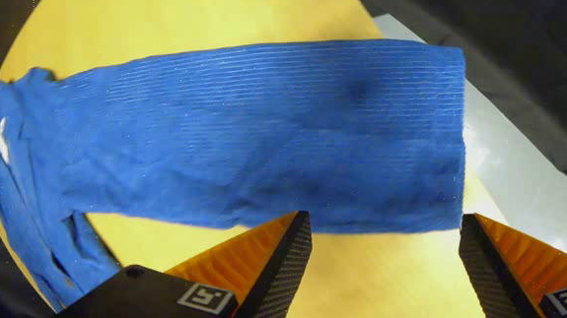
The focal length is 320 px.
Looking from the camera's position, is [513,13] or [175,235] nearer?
[175,235]

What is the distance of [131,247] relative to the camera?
228 millimetres

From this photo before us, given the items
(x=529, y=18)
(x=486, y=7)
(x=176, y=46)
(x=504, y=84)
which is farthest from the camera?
(x=504, y=84)

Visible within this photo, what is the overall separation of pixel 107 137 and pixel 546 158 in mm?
906

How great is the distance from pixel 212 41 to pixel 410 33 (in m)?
0.73

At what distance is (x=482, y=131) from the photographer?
2.222ft

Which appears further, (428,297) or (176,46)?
(176,46)

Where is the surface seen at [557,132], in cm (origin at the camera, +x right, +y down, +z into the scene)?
(65.5, -4.0, 55.1)

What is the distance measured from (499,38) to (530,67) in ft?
0.35

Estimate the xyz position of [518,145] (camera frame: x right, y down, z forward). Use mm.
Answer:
(596, -15, 649)

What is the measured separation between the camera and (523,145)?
64.4 centimetres

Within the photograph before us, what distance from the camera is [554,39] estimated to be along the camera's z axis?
1.322 ft

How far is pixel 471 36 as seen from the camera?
0.62 meters

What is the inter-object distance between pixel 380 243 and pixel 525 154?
741 millimetres

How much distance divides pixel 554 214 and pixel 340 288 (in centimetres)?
83.3

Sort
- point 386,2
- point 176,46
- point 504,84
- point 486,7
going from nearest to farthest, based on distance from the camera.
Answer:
point 176,46 < point 486,7 < point 504,84 < point 386,2

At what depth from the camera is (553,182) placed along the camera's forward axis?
2.042 feet

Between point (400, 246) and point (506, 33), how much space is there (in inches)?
25.68

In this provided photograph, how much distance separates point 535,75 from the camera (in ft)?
1.69

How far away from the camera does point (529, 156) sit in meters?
0.64

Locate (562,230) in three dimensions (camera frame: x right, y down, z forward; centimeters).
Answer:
(75.3, 29.2, 62.1)

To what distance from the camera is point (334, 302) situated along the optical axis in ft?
0.60

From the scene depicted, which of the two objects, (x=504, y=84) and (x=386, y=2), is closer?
(x=504, y=84)
